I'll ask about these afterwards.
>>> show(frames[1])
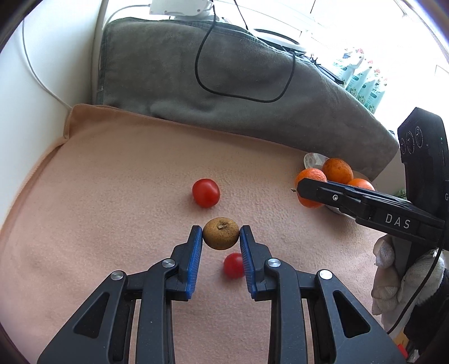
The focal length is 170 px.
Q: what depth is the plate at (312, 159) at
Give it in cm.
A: 31.8 cm
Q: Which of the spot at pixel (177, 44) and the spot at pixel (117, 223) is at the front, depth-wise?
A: the spot at pixel (117, 223)
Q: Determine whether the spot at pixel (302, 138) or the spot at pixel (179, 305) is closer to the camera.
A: the spot at pixel (179, 305)
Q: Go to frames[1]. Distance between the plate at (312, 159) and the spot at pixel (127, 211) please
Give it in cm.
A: 33.6 cm
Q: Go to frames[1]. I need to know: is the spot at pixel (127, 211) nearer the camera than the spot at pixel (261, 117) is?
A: yes
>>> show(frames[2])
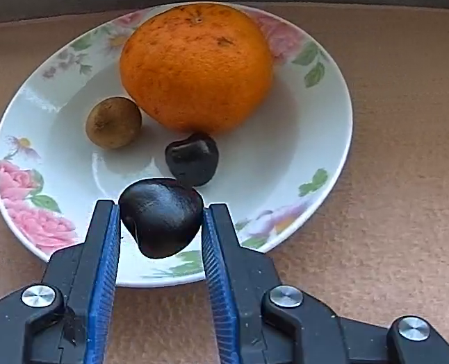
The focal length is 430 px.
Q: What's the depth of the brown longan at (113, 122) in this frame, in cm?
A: 20.8 cm
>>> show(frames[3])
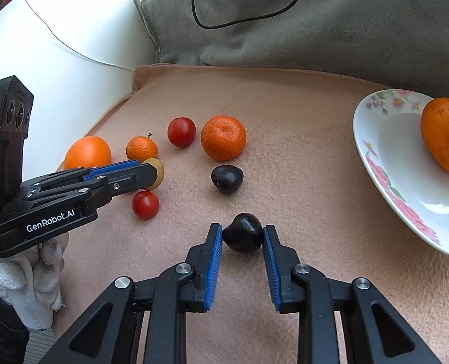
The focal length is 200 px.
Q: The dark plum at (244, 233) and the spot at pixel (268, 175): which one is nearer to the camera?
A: the dark plum at (244, 233)
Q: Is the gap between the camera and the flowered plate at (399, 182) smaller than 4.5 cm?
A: no
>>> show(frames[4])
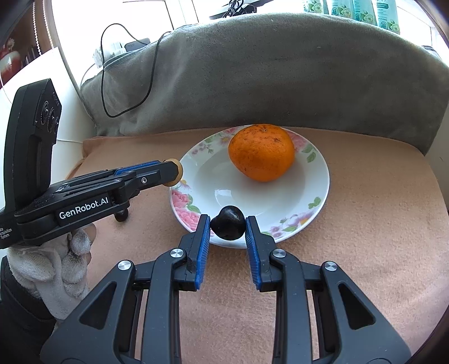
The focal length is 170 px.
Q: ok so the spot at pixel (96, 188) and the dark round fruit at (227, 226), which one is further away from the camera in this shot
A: the dark round fruit at (227, 226)
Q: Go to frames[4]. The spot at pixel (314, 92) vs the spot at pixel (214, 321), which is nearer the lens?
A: the spot at pixel (214, 321)
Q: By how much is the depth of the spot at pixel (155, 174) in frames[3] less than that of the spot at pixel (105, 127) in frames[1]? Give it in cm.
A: 7.5 cm
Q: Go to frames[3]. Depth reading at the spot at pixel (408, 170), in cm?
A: 11.1 cm
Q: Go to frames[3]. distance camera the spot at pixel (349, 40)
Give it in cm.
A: 13.7 cm
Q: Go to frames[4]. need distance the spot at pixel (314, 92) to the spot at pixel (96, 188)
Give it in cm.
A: 24.9 cm
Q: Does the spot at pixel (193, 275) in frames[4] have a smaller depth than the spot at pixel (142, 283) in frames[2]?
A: yes
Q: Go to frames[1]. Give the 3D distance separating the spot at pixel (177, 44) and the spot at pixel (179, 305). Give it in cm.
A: 33.0 cm
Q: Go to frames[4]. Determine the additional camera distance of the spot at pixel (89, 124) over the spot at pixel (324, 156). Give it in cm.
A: 19.6 cm
